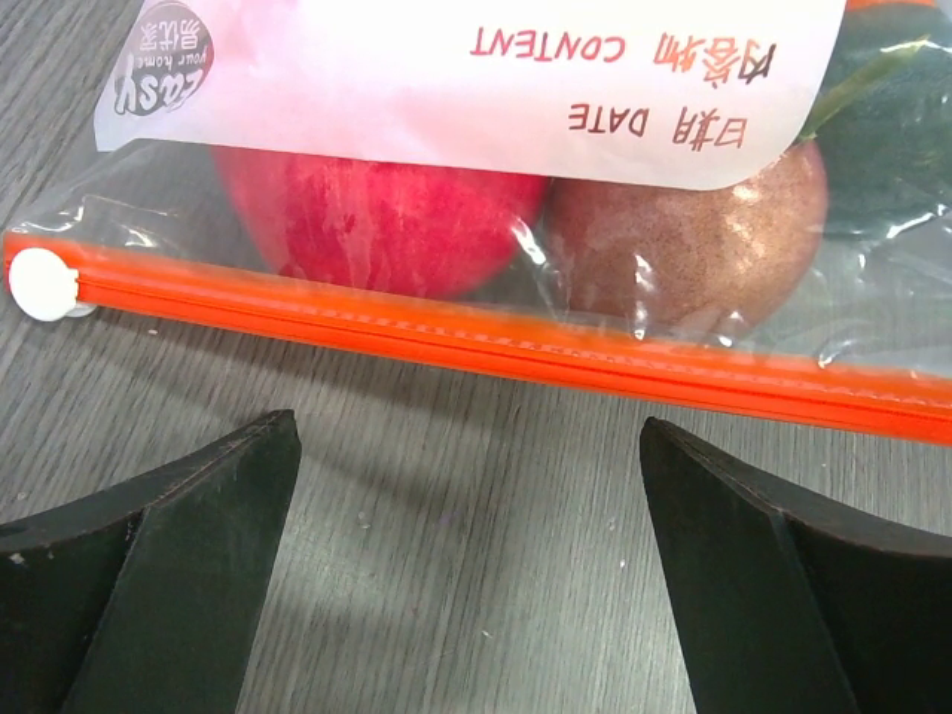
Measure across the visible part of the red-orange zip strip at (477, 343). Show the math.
True size: about 1.2 cm
Opposite edges: (473, 371), (483, 309)
Size in pixels = sqrt((483 - 473)^2 + (371 - 309)^2) = 63 px
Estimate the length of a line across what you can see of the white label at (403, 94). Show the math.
True size: about 13.0 cm
Opposite edges: (103, 94), (815, 94)
Size in pixels = 815 - 103 = 712 px
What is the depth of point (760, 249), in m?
0.10
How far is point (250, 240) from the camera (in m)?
0.12
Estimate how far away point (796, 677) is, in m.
0.08
